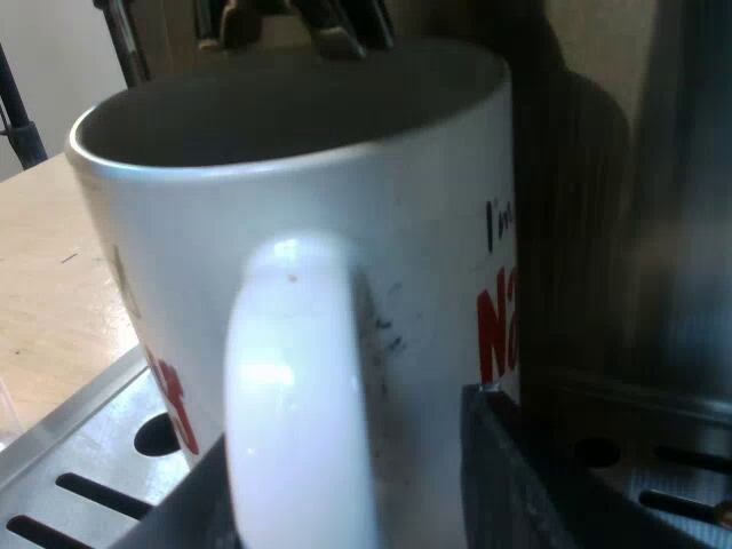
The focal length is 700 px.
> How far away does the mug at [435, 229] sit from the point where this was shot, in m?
0.112 m
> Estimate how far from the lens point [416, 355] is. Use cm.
11.9 cm
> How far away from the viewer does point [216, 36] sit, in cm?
13.8 cm
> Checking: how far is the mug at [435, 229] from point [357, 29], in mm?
36 mm
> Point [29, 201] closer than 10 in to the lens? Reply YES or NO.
NO
